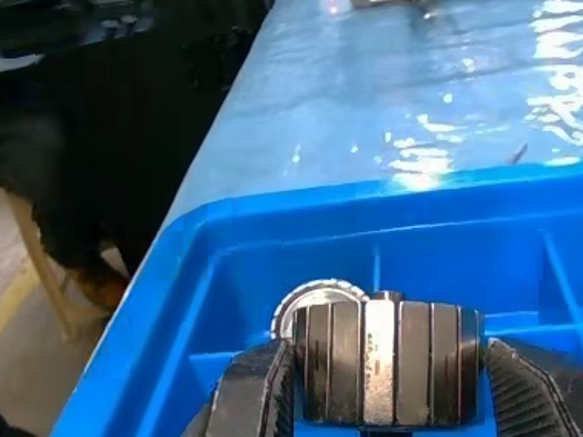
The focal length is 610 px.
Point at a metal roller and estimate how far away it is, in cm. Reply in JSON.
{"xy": [389, 365], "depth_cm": 9.9}
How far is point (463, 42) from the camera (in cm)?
48.7
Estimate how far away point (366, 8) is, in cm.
63.1
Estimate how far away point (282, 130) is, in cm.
40.6
